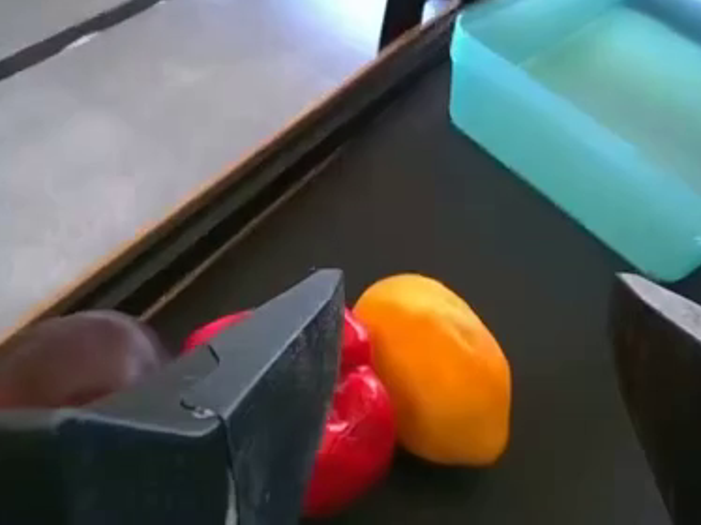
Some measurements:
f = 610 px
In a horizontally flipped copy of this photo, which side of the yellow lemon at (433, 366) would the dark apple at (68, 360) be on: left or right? right
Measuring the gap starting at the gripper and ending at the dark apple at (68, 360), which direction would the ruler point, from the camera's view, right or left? left
